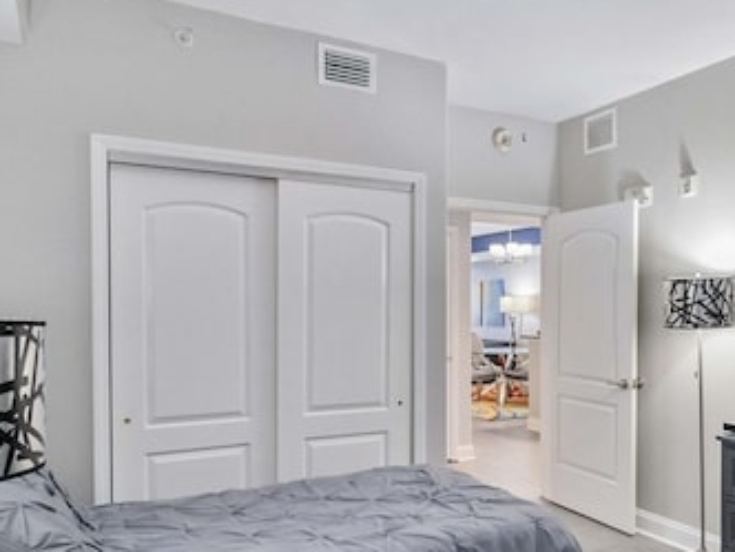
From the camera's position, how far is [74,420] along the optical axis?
3.21 metres

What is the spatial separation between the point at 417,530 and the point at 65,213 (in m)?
2.07

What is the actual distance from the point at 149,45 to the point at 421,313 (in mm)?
1808

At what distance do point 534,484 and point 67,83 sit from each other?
411cm

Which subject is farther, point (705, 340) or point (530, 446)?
point (530, 446)

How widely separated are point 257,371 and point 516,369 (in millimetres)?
7277

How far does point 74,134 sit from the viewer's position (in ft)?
10.8

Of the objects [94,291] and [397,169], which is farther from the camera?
[397,169]

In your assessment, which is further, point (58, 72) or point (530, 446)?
point (530, 446)

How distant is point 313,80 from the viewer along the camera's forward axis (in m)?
3.75

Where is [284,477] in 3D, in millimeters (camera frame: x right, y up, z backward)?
(-410, -1027, -3595)

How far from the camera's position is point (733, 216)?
12.0 ft

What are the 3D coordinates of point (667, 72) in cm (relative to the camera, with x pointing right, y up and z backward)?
(171, 115, -398)

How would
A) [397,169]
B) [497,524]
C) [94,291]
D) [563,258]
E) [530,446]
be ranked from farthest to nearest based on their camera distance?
[530,446], [563,258], [397,169], [94,291], [497,524]

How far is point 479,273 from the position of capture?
1338 cm

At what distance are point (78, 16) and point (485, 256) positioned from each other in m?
9.70

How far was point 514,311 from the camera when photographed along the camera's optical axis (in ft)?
36.4

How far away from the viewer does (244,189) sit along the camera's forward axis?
12.0 feet

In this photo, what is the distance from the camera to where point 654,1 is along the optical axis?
314 centimetres

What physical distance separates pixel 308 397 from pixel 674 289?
2.01 metres

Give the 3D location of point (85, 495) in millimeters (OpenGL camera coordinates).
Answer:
(-1226, -975, -3227)

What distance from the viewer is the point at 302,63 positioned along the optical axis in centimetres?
373

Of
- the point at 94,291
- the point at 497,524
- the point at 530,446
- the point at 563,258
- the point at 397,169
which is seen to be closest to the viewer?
the point at 497,524
